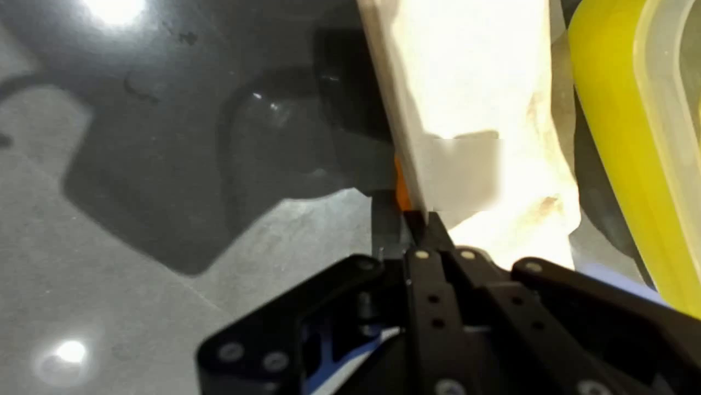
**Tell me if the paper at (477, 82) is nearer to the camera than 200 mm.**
Yes

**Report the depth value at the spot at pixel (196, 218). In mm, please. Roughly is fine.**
204 mm

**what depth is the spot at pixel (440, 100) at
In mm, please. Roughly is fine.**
166 mm

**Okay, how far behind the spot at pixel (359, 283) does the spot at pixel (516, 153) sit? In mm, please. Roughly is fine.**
71 mm

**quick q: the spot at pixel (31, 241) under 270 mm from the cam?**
Yes

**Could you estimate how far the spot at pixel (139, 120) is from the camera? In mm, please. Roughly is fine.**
183 mm

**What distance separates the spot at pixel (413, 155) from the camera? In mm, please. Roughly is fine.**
166 mm

